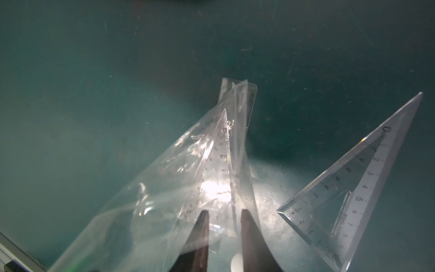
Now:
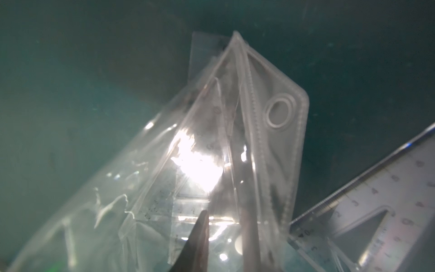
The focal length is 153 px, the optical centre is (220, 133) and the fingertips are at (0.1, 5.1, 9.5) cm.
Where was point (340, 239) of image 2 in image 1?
[319, 214]
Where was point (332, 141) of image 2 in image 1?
[309, 146]
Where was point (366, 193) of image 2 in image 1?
[332, 180]
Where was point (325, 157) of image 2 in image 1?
[305, 156]
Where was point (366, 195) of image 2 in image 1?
[332, 181]
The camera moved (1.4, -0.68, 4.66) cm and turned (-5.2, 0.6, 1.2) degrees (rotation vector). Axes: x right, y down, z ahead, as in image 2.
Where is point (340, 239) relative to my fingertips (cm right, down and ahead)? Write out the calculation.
Same point in image 1: (319, 214)
Lens distortion: small
With the camera's turn undone = (319, 214) rotated by (5.2, -0.6, -1.2) degrees = (314, 195)
Parallax in y = 195 - 239 = -44 px
Pixels from centre = 195 - 133 = 62 px
Depth = (focal length · move down - pixels from centre · move ahead) / parallax = (153 · (-0.68) - 62 · 4.66) / (-44) = (-104.04 - 288.92) / (-44) = -392.96 / (-44) = 8.9 cm
Right of the camera ≈ 7.0 cm
Down from the camera ≈ 5.8 cm
From the fingertips = (right, down, depth) - fingertips = (7.0, 5.8, 8.9) - (0.1, 5.1, 9.5) = (6.9, 0.7, -0.6) cm
Between the fingers? no
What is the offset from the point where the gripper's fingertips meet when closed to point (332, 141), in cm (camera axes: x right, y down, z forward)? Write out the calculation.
Same point in image 1: (309, 146)
Lens distortion: small
With the camera's turn undone = (309, 146) rotated by (5.2, -0.6, -1.2) degrees = (307, 130)
Parallax in x = 307 - 332 = -25 px
Pixels from centre = 307 - 220 = 87 px
Depth = (focal length · move right - pixels from centre · move ahead) / parallax = (153 · 1.4 - 87 · 4.66) / (-25) = (214.2 - 405.42) / (-25) = -191.22 / (-25) = 7.6 cm
Right of the camera = (x - centre x) · depth / focal length = (332 - 220) · 7.6 / 153 = 5.6 cm
Down from the camera = (y - centre y) · depth / focal length = (141 - 133) · 7.6 / 153 = 0.4 cm
From the fingertips = (right, down, depth) - fingertips = (5.6, 0.4, 7.6) - (0.1, 5.1, 9.5) = (5.5, -4.7, -1.9) cm
Between the fingers? no
